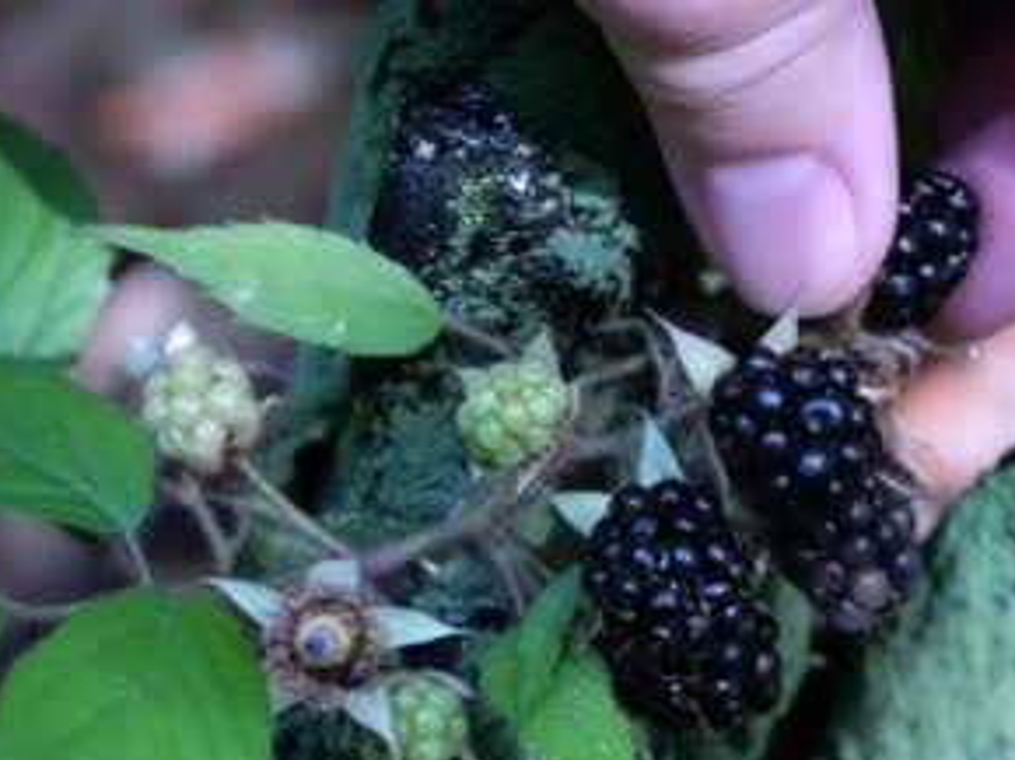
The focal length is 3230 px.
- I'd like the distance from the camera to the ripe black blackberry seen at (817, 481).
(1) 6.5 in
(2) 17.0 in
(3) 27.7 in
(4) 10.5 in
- 4
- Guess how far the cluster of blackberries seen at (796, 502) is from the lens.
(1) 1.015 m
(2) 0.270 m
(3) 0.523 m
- 2
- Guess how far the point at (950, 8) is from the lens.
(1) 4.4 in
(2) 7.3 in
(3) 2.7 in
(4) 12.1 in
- 4
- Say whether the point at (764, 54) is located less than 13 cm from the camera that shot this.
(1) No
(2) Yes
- 1
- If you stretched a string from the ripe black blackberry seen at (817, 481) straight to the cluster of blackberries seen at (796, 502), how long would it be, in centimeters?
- 0.4 cm
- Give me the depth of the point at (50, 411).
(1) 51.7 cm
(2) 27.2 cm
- 2
